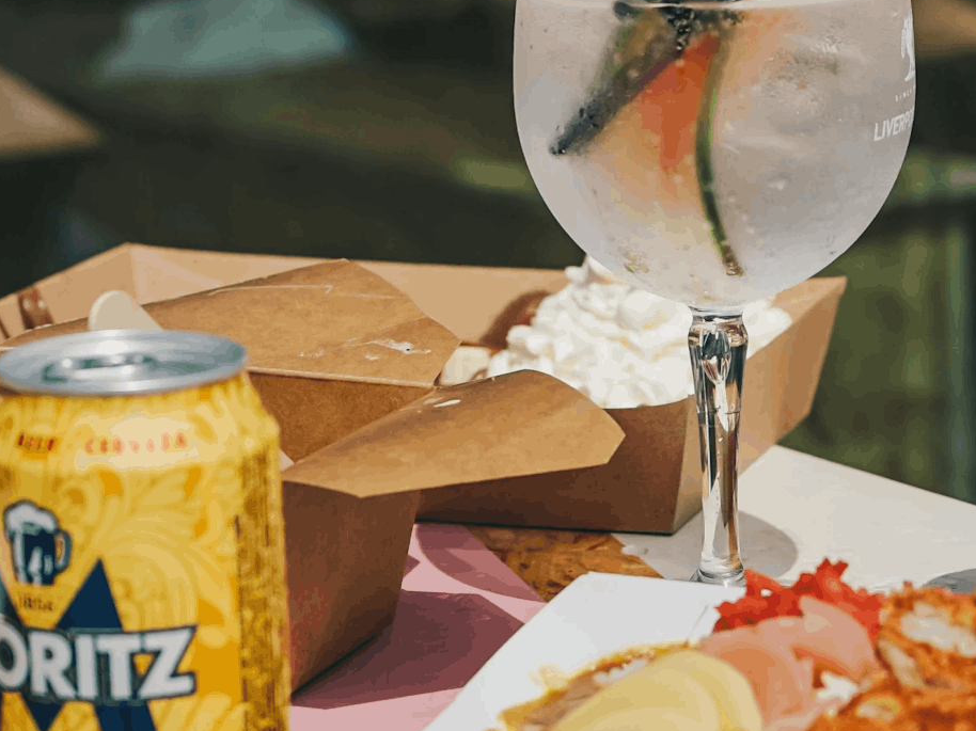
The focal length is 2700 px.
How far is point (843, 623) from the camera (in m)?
0.647
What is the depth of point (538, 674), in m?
0.662
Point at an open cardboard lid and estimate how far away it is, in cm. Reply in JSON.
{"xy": [468, 440], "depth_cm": 67.8}
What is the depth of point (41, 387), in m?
0.577
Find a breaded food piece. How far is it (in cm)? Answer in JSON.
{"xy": [935, 708], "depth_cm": 61.3}
